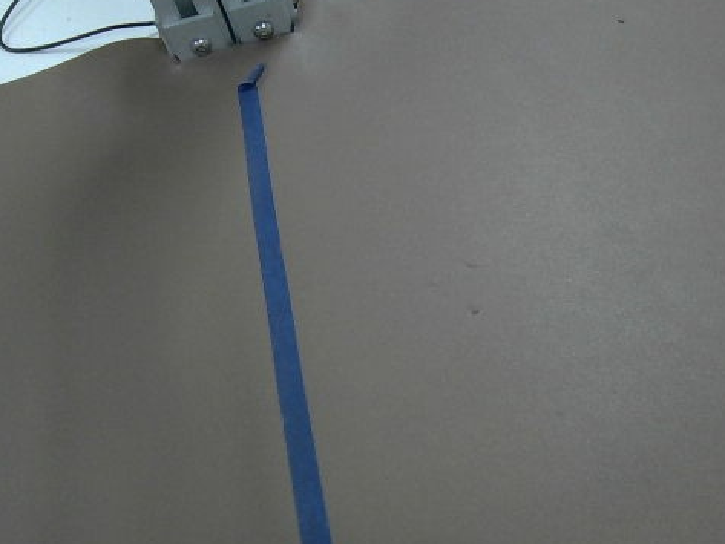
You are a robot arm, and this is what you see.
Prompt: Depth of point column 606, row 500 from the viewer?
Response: About 221 mm.

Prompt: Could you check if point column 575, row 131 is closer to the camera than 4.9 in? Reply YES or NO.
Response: NO.

